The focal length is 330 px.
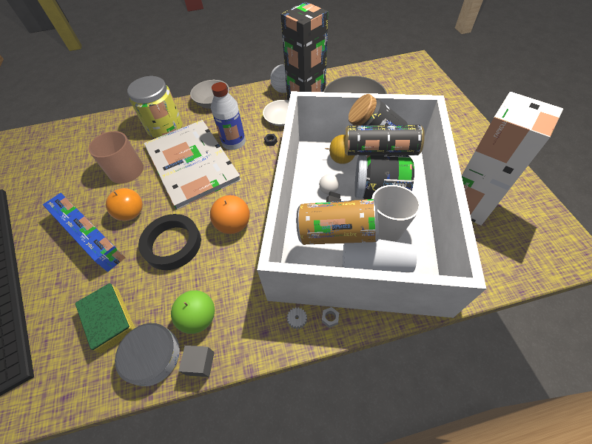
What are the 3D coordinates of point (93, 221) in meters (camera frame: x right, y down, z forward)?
(-0.406, -0.001, 0.658)

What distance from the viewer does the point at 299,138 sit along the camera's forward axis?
0.752m

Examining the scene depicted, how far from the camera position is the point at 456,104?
0.805m

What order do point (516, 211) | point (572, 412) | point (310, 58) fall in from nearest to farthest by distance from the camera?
point (572, 412)
point (516, 211)
point (310, 58)

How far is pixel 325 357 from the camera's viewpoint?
0.501 metres

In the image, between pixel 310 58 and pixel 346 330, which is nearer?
pixel 346 330

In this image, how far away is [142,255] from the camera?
0.581 metres

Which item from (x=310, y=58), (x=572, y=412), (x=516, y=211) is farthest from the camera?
(x=310, y=58)

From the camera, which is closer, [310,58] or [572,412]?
[572,412]

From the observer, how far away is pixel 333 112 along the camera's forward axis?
2.239 ft

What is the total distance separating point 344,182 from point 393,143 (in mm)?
142

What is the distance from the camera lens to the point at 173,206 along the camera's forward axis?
670 millimetres

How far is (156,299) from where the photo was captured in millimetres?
560

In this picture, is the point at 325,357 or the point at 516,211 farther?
the point at 516,211

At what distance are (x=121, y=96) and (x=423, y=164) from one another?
6.655ft

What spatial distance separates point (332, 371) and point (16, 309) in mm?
902

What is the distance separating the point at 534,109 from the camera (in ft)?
1.520

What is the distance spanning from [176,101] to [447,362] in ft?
3.880

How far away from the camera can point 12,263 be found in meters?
0.598

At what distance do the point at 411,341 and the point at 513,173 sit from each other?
834 millimetres

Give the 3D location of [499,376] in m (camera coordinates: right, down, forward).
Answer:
(0.678, 0.513, 1.090)

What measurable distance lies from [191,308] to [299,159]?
1.286ft

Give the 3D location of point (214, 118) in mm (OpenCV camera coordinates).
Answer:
(-170, -218, 689)
